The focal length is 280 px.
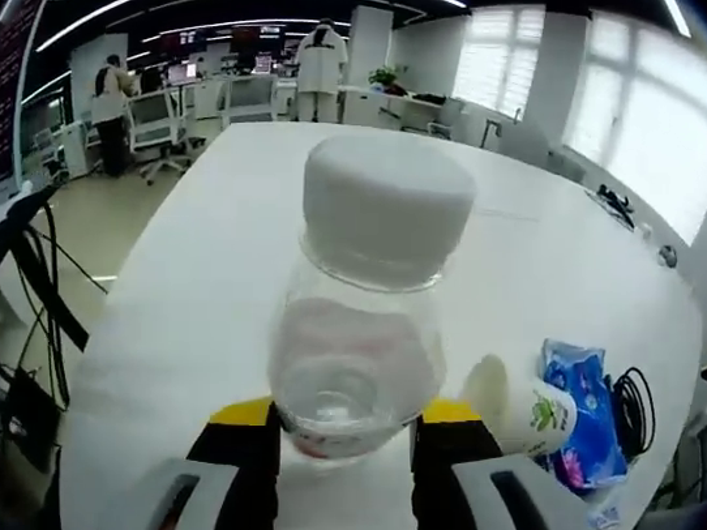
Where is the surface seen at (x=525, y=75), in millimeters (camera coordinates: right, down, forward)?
(2188, -2435, 2373)

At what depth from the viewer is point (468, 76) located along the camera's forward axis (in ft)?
11.205

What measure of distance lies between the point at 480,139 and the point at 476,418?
3.669 metres

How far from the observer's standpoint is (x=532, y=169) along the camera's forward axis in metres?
1.008

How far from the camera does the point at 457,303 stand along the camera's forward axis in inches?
11.04

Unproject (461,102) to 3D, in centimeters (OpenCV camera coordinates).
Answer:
(127.7, -192.6, 268.4)

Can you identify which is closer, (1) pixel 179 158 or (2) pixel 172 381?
(2) pixel 172 381

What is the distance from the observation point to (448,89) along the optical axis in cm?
398.6

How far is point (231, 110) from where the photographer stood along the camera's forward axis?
2013mm

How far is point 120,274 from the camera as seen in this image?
23.5 cm

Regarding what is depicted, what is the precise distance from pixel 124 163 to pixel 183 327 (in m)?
3.318

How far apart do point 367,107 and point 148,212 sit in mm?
2476

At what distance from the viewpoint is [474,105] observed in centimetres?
338.2

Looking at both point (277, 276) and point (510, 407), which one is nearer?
point (510, 407)

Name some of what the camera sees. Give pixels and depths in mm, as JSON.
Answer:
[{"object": "white tabletop", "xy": [218, 268], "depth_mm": 270}]

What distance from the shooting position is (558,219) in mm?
569

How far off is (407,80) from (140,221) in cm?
593.6

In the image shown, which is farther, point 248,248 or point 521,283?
point 521,283
